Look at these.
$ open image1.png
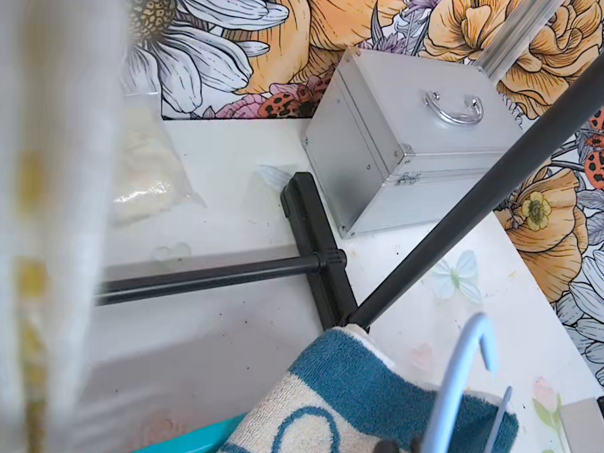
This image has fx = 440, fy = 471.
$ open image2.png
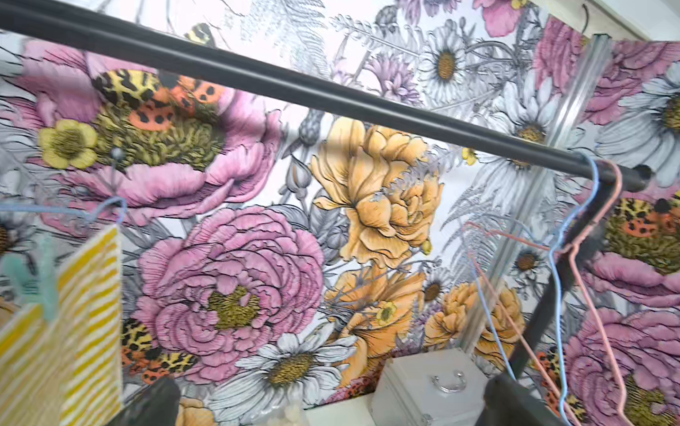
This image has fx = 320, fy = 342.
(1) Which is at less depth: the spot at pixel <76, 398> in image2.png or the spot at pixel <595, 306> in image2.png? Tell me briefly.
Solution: The spot at pixel <76, 398> in image2.png.
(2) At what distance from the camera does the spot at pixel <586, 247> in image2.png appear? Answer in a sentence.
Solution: The camera is 373 mm from the spot at pixel <586, 247> in image2.png.
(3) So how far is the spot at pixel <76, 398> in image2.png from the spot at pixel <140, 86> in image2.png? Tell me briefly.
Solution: roughly 345 mm
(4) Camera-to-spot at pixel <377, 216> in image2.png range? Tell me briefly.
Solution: 664 mm.
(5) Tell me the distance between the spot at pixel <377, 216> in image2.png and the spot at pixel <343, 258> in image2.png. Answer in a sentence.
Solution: I'd say 109 mm.
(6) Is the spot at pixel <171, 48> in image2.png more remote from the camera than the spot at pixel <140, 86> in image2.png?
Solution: no
